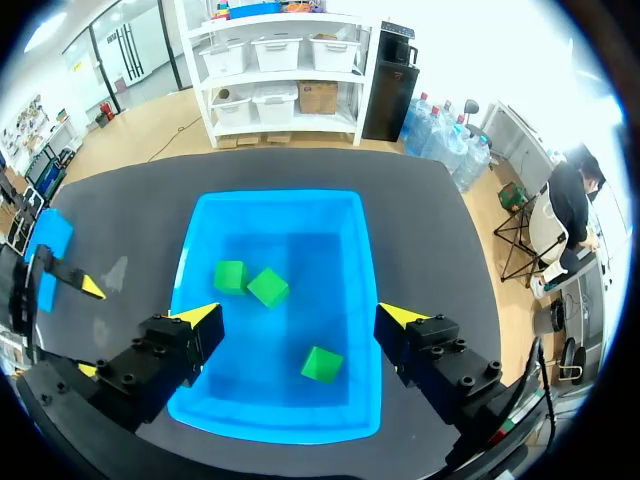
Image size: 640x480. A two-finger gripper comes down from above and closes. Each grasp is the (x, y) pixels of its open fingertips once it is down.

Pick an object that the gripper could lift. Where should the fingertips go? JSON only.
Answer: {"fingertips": [[260, 312], [282, 273]]}

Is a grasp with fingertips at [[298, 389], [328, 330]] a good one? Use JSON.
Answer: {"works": true}

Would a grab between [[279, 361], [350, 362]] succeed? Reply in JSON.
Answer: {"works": false, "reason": "blocked"}

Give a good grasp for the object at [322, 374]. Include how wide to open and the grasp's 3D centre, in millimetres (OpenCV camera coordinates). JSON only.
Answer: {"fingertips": [[305, 388], [327, 333]], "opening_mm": 63, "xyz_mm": [9, 127, 180]}

